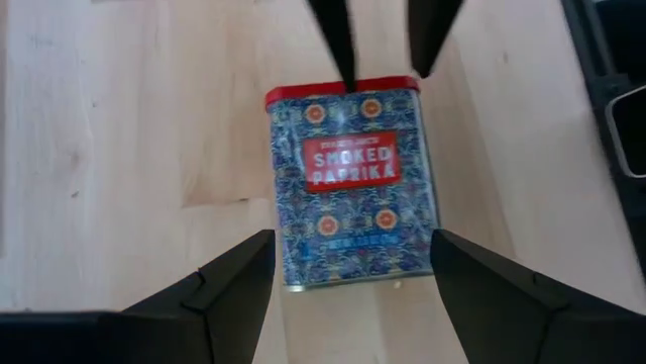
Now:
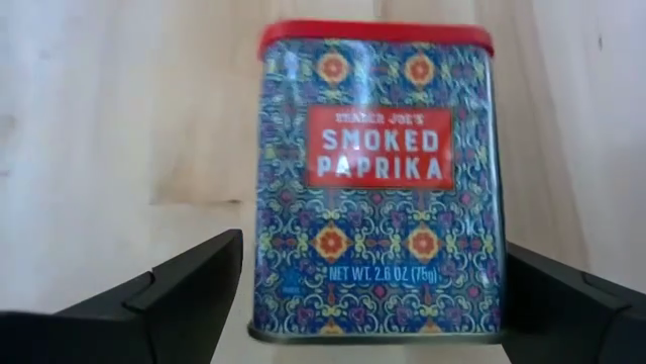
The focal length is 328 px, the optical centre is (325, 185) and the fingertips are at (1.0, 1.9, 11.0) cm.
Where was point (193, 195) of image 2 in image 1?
[213, 198]
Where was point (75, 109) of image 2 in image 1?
[121, 142]
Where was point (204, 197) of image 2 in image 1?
[221, 198]
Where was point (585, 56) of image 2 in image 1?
[496, 70]
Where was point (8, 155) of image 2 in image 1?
[76, 180]
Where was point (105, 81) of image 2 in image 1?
[141, 120]
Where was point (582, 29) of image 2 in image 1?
[492, 50]
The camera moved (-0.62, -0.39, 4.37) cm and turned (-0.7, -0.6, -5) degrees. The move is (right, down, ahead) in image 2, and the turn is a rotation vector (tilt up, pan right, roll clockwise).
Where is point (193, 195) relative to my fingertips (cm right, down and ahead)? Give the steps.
Match in image 1: (213, 198)
Lens distortion: small
Corrected for the turn = (213, 198) rotated by (0.7, 0.6, 5) degrees = (216, 184)
Shift in x = 216 - 193 = 23 px
Pixels from centre = 216 - 325 = -109 px
Depth = (focal length * move right - pixels from centre * move ahead) / shift = (328 * (-0.62) - (-109) * 4.37) / 23 = (-203.36 - (-476.33)) / 23 = 272.97 / 23 = 11.9 cm
Right of the camera = (x - centre x) * depth / focal length = (193 - 325) * 11.9 / 328 = -4.8 cm
Down from the camera = (y - centre y) * depth / focal length = (195 - 185) * 11.9 / 328 = 0.4 cm
Offset = (right, down, depth) - fingertips = (-4.8, 0.4, 11.9) - (1.0, 1.9, 11.0) = (-5.8, -1.5, 0.9) cm
Between the fingers? no
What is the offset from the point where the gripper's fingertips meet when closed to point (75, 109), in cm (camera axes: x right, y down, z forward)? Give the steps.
Match in image 1: (121, 142)
Lens distortion: small
Corrected for the turn = (121, 142) rotated by (0.7, 0.6, 5) degrees = (130, 121)
Shift in x = 130 - 75 = 55 px
Pixels from centre = 130 - 325 = -195 px
Depth = (focal length * move right - pixels from centre * move ahead) / shift = (328 * (-0.62) - (-195) * 4.37) / 55 = (-203.36 - (-852.15)) / 55 = 648.79 / 55 = 11.8 cm
Right of the camera = (x - centre x) * depth / focal length = (75 - 325) * 11.8 / 328 = -9.0 cm
Down from the camera = (y - centre y) * depth / focal length = (109 - 185) * 11.8 / 328 = -2.7 cm
Offset = (right, down, depth) - fingertips = (-9.0, -2.7, 11.8) - (1.0, 1.9, 11.0) = (-10.0, -4.6, 0.8) cm
Between the fingers? no
